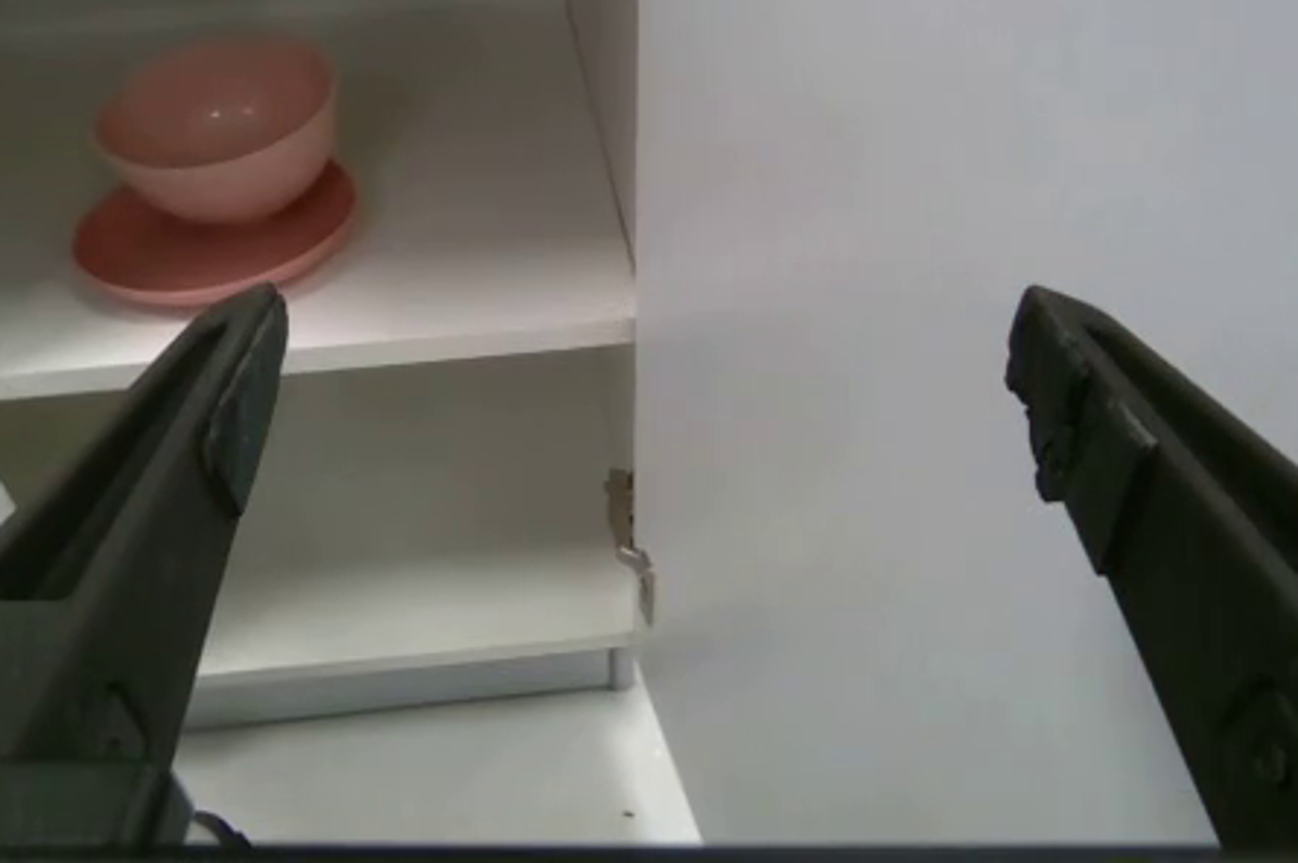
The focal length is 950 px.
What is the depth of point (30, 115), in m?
0.711
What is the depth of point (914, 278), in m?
0.243
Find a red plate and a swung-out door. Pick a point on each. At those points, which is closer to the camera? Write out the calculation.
Red plate: pixel (214, 252), depth ≈ 54.7 cm
Swung-out door: pixel (1060, 161), depth ≈ 18.6 cm
Comparison: 18.6 < 54.7
Closer to the camera: swung-out door
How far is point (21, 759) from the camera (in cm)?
6.3
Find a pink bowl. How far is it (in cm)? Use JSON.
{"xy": [220, 120], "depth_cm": 61.1}
